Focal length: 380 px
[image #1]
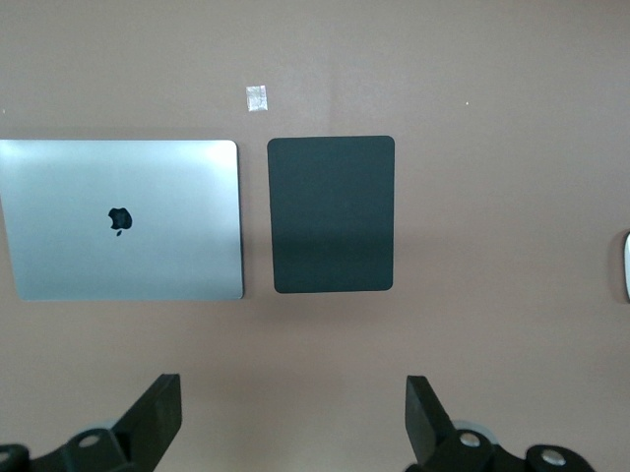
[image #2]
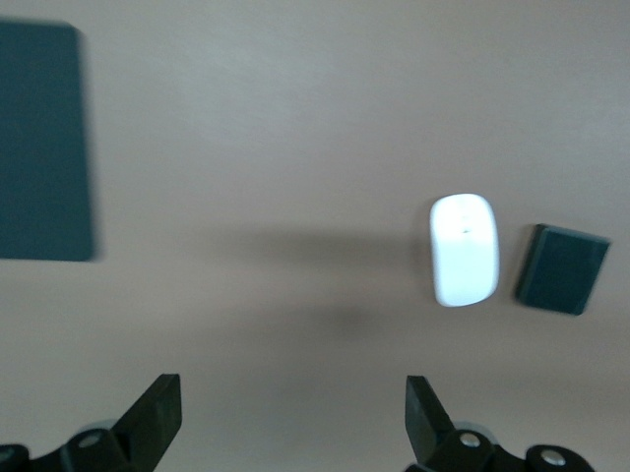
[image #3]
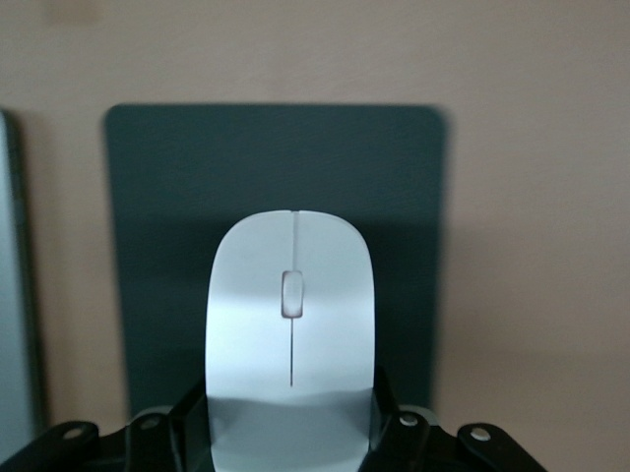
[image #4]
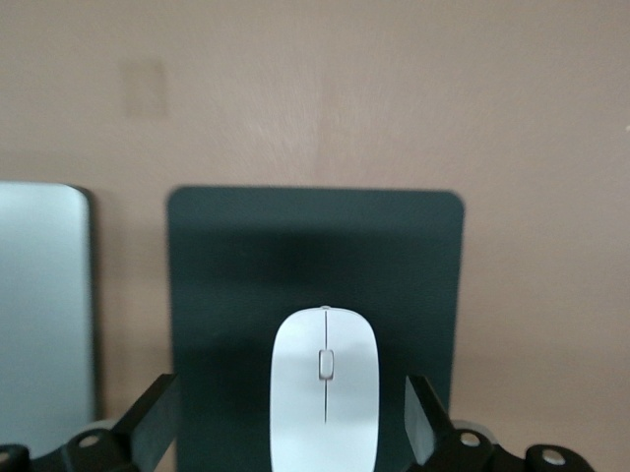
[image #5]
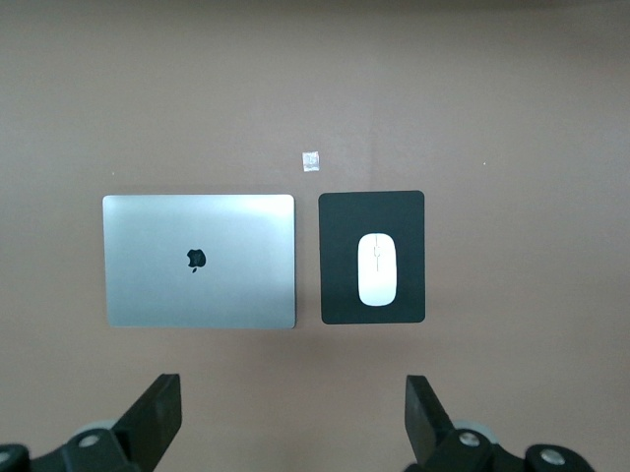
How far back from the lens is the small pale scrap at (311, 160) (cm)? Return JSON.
{"answer_cm": 58.7}
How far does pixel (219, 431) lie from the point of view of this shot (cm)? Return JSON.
{"answer_cm": 63.0}
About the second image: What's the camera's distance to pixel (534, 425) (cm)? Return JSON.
{"answer_cm": 43.5}
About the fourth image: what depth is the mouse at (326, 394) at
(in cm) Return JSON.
{"answer_cm": 20.6}
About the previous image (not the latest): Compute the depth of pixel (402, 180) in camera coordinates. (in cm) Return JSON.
{"answer_cm": 20.7}
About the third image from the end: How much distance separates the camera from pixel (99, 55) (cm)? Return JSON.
{"answer_cm": 16.9}
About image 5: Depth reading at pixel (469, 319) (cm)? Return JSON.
{"answer_cm": 59.9}
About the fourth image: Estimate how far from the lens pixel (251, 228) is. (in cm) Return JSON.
{"answer_cm": 20.7}
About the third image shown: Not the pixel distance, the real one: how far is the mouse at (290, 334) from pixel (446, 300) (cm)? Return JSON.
{"answer_cm": 9.9}
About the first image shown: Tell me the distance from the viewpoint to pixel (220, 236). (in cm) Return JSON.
{"answer_cm": 49.8}
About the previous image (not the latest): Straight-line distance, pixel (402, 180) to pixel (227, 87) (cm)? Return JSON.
{"answer_cm": 10.4}
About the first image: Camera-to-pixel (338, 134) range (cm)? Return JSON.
{"answer_cm": 48.4}
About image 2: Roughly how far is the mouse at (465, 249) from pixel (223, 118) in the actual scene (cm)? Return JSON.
{"answer_cm": 25.3}
